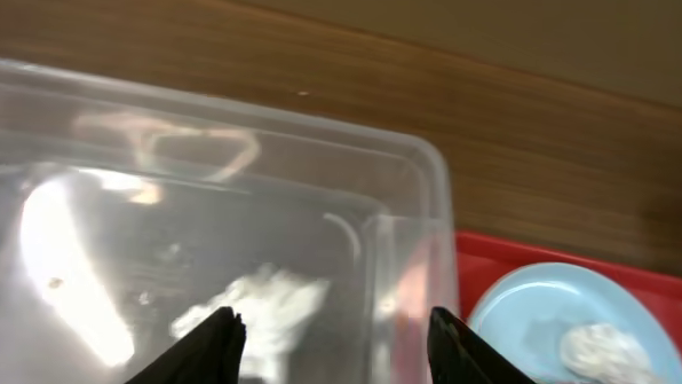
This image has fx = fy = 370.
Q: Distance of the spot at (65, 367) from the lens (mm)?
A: The spot at (65, 367) sits about 216 mm away.
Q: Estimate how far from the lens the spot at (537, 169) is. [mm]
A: The depth is 344 mm.
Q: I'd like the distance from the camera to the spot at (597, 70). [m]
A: Close to 0.378 m.
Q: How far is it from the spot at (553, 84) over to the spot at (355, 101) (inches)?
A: Somewhere around 8.6 in.
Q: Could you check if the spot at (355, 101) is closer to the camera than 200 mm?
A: no
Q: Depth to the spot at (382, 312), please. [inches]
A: 10.2 in.
